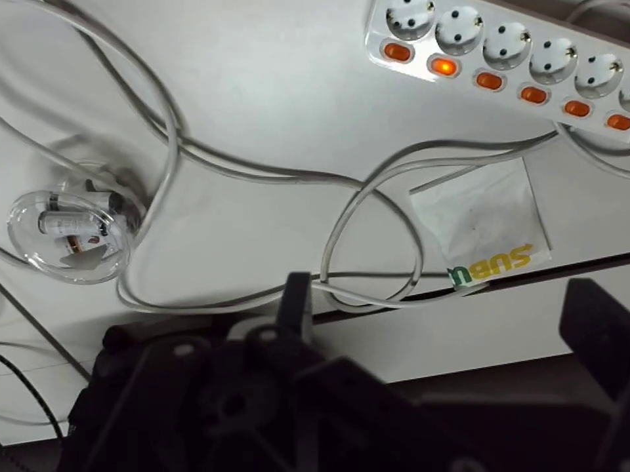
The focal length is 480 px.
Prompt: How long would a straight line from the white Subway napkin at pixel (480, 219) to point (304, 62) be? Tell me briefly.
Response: ~259 mm

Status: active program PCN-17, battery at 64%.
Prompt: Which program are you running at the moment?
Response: I'm running program PCN-17.

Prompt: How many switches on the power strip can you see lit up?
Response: Just one.

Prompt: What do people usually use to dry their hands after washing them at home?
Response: A towel.

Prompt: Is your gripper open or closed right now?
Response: It's open.

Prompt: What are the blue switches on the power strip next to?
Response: The switches are orange, not blue; they're next to the sockets.

